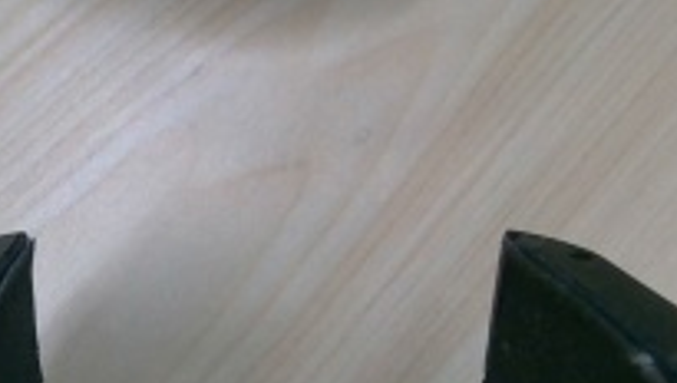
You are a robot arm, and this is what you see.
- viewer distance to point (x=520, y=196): 16.1 cm
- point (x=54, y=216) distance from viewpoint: 13.1 cm
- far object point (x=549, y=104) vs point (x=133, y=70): point (x=549, y=104)
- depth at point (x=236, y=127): 14.6 cm
